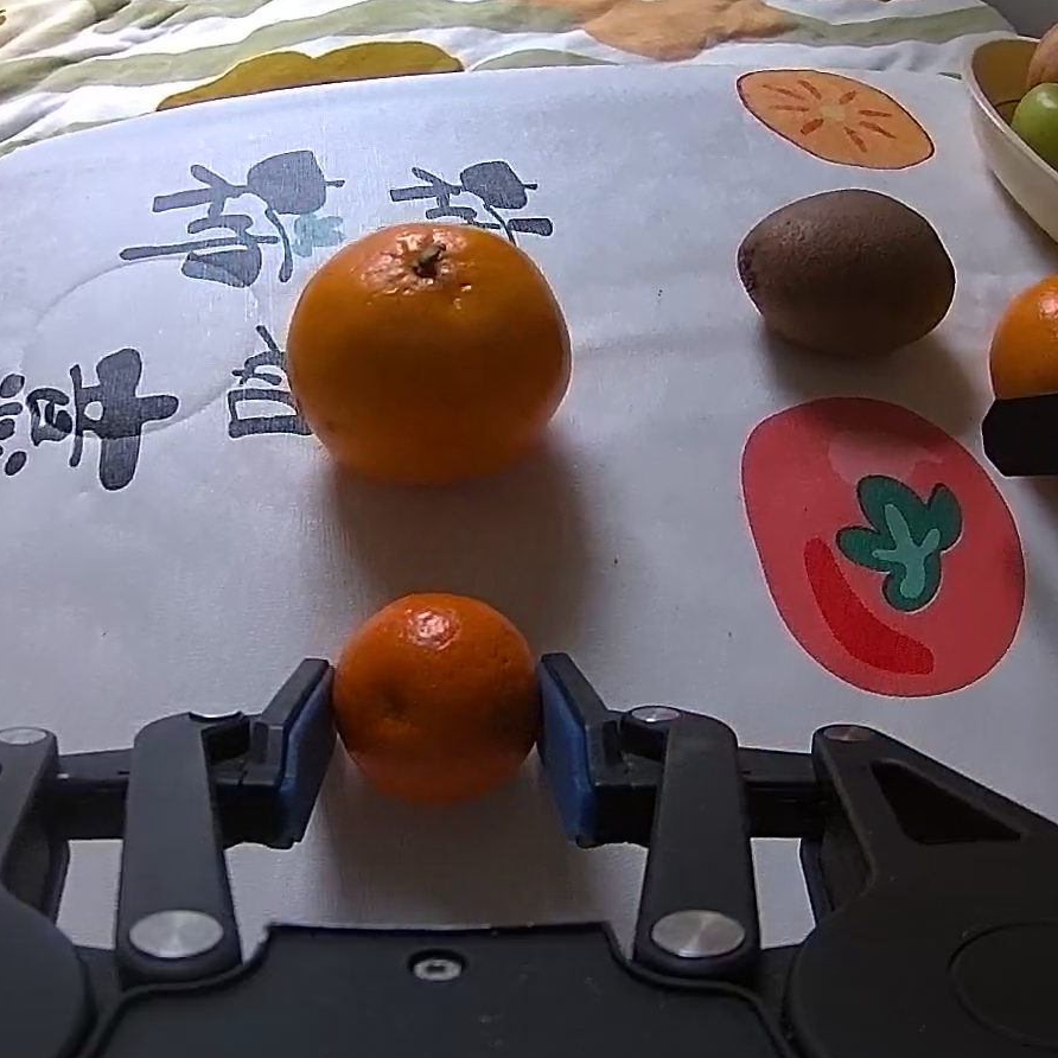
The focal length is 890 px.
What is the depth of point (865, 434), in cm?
21.2
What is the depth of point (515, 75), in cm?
32.6
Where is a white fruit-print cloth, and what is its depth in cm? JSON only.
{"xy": [96, 584], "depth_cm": 18.8}
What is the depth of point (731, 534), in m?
0.195
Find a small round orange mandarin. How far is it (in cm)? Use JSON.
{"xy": [435, 696], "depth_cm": 13.3}
